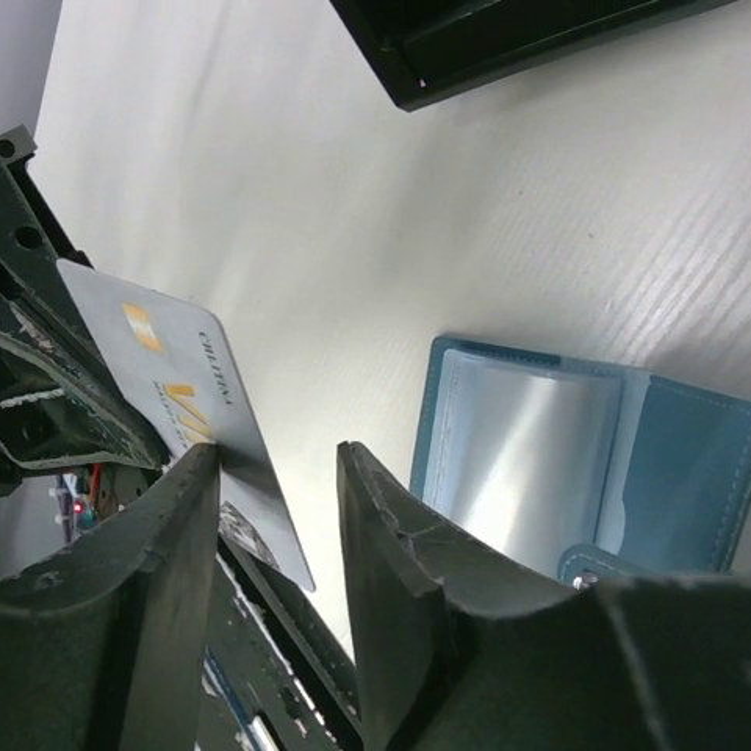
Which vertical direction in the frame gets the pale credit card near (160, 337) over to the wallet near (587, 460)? down
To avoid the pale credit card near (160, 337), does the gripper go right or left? right
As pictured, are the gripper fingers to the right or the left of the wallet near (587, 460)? left
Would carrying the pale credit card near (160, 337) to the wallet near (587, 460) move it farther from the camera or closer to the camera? farther
